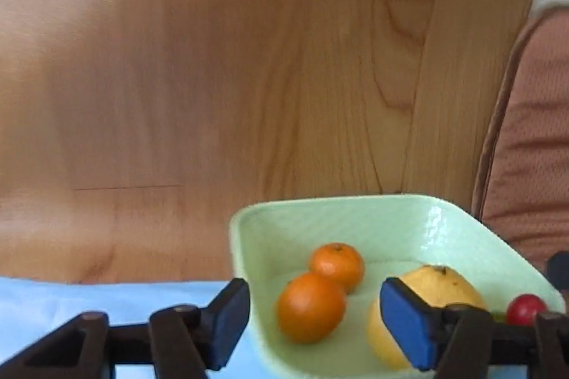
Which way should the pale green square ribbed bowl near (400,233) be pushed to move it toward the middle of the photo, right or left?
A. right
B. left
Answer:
B
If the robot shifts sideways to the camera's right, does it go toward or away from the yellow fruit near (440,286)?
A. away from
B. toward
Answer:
B
